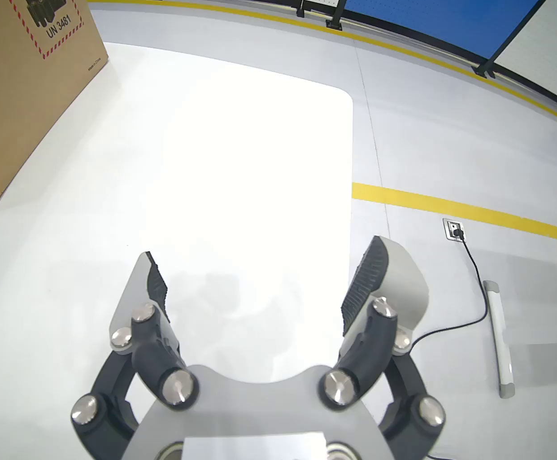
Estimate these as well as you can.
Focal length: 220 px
**Is the spot at 344,156 located more distant from the camera compared to the spot at 464,316? Write 1 for yes and 0 for no.**
0

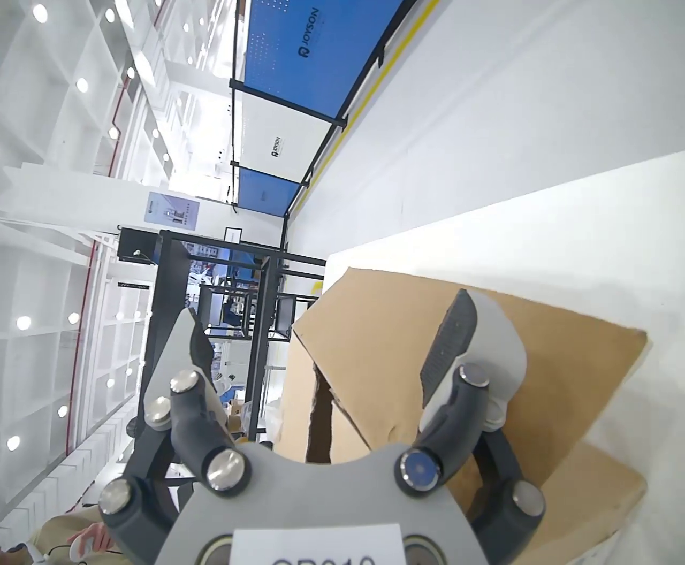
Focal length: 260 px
**Is the spot at 374,486 located more distant from the camera compared to the spot at 213,231? Write 1 for yes and 0 for no.**
0

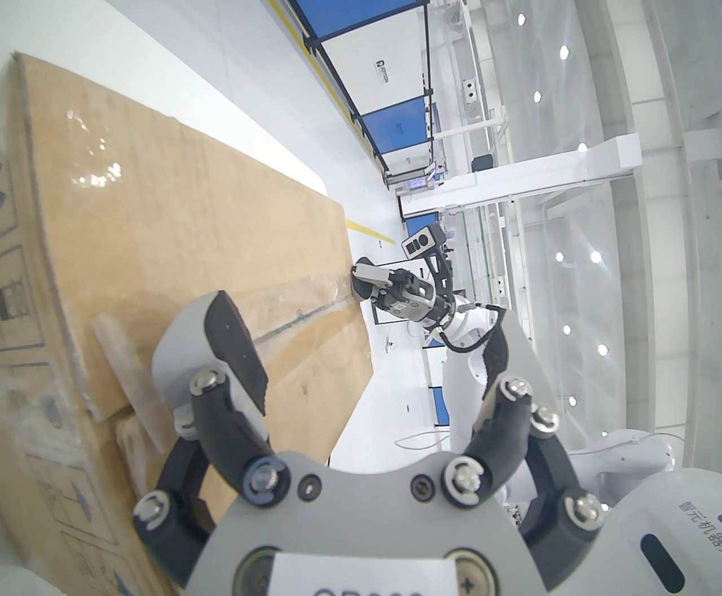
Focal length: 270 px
**Is the spot at 519,211 located more distant from the camera compared to the spot at 604,281? Write 1 for yes and 0 for no.**
1

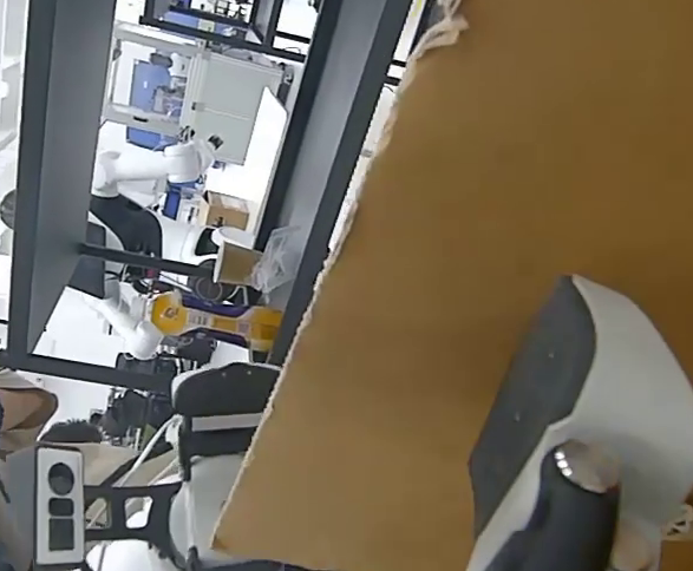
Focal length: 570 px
**Is the spot at 200,302 located more distant from the camera compared to the spot at 123,568? Write 1 for yes and 0 for no.**
1

